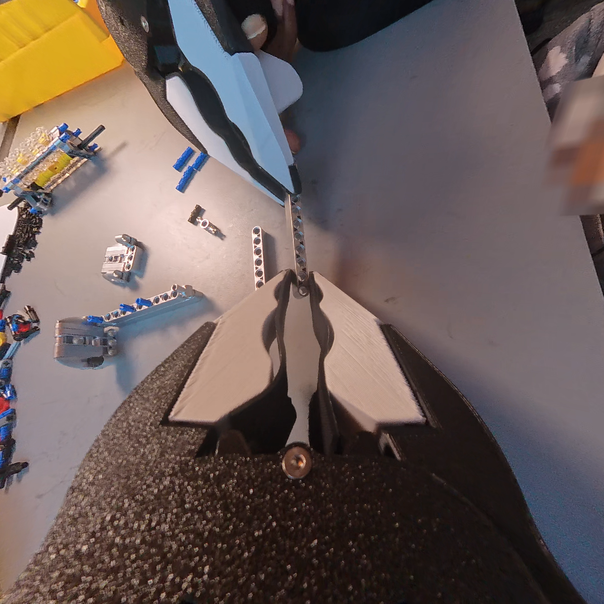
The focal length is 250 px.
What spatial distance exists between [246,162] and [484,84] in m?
0.152

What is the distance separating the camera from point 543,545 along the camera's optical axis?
4.5 cm

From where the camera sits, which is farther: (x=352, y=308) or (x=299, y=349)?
(x=299, y=349)

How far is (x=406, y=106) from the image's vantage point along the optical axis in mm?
169

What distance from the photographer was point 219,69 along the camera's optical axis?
0.402 ft

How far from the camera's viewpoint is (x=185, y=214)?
0.708 feet

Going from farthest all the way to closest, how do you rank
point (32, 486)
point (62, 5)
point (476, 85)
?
point (62, 5), point (32, 486), point (476, 85)

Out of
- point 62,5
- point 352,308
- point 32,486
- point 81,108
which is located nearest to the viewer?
point 352,308

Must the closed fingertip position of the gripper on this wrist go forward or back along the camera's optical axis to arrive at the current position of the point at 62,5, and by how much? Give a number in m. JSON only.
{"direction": "forward", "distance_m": 0.093}

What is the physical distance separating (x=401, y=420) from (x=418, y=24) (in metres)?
0.262

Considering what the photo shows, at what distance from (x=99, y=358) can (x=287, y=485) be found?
0.201m

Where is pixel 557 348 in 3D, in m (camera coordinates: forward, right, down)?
(0.116, 0.116, 0.021)

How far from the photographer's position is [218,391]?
71 mm

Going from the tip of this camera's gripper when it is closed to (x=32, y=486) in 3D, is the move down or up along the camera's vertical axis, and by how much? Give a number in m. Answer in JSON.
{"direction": "down", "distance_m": 0.161}

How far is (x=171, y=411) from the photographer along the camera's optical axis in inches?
2.59

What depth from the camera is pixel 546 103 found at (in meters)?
0.151

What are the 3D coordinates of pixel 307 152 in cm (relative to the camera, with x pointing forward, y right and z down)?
(18.8, 0.4, -11.1)

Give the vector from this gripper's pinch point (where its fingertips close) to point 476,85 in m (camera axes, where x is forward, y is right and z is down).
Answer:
(0.004, 0.107, -0.119)

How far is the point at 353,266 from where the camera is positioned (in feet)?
0.514

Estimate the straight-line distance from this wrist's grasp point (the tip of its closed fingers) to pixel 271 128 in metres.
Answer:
0.080

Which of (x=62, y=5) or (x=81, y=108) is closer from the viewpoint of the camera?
(x=62, y=5)

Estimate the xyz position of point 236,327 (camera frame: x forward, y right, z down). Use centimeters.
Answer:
(9.5, -2.4, 0.9)

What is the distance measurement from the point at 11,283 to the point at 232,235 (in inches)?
11.11

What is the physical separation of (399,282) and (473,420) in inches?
3.63

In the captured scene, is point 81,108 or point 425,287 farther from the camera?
point 81,108

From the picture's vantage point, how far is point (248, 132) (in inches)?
5.24

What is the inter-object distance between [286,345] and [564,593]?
0.131 meters
